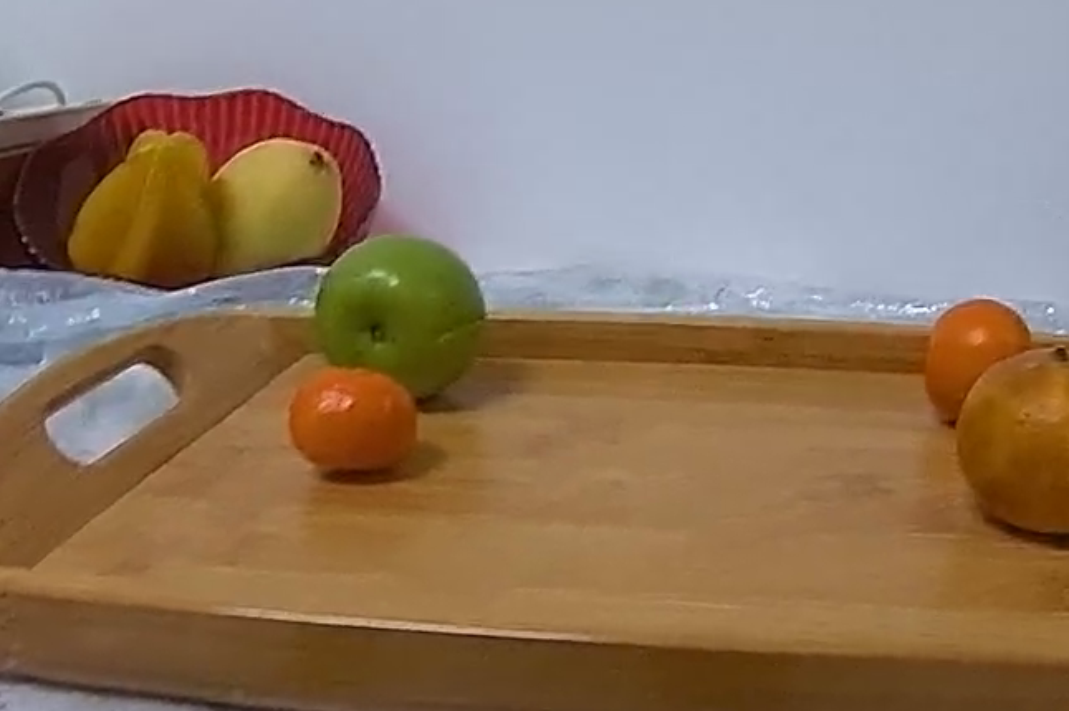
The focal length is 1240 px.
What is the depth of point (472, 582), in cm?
29.4
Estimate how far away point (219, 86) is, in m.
0.813
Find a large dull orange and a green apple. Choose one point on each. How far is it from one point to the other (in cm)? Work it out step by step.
Large dull orange: at (1058, 432), depth ≈ 28.8 cm
Green apple: at (396, 305), depth ≈ 39.7 cm
Offset across the image ≈ 18.3 cm
Depth offset = 39.7 - 28.8 = 10.9 cm
Total distance = √(offset across the image² + depth offset²) = √(18.3² + 10.9²) = 21.3 cm
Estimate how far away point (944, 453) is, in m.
0.367
